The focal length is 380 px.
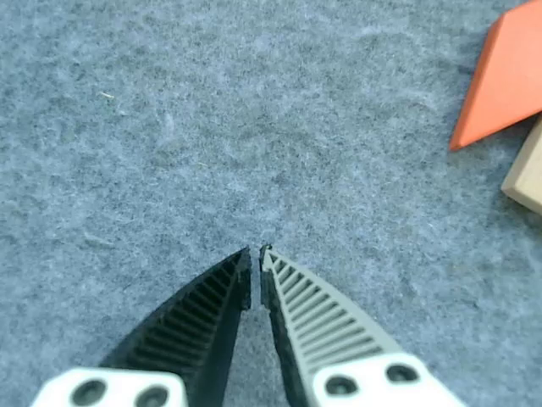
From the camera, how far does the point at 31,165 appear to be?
0.140m

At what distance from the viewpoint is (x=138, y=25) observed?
0.142m

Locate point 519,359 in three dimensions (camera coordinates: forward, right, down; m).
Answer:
(0.128, 0.084, 0.052)

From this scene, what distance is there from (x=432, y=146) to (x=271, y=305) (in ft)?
0.260

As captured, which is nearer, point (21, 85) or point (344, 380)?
point (344, 380)

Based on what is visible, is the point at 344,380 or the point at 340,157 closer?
the point at 344,380

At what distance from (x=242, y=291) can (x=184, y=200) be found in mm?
41

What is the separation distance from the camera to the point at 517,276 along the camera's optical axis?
13.0 cm

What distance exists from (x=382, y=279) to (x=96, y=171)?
108 mm

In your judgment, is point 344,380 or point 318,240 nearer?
point 344,380

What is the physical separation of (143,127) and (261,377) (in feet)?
0.320

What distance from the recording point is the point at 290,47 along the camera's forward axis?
139mm

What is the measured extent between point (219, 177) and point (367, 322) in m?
0.073

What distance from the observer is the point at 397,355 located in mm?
77

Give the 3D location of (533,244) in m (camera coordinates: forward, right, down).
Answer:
(0.131, 0.089, 0.014)

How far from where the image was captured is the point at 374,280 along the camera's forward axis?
0.132 meters

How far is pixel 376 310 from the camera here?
131 mm

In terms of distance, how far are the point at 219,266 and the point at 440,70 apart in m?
0.103

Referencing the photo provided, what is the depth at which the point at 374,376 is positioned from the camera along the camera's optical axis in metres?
0.072

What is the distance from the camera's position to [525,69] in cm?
12.6

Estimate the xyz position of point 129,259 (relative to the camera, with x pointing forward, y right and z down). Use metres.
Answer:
(0.136, -0.050, 0.020)
